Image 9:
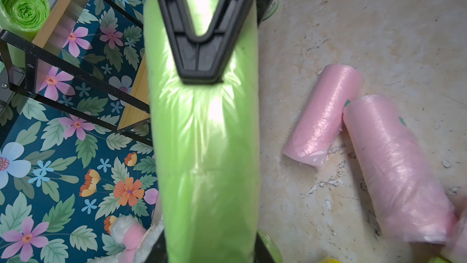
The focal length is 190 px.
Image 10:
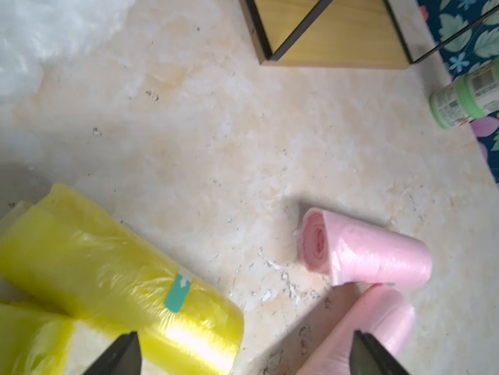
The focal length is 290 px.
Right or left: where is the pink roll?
right
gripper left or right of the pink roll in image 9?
left
